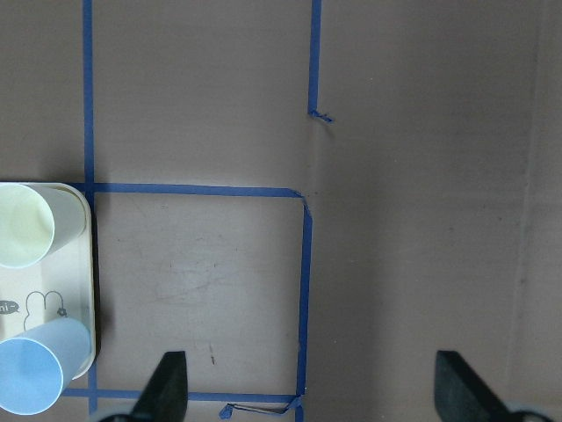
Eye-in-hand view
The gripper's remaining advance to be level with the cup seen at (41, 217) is 11.4 inches.
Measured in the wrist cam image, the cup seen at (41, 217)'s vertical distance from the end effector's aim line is 0.8 inches up.
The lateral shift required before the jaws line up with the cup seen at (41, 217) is 11.0 inches left.
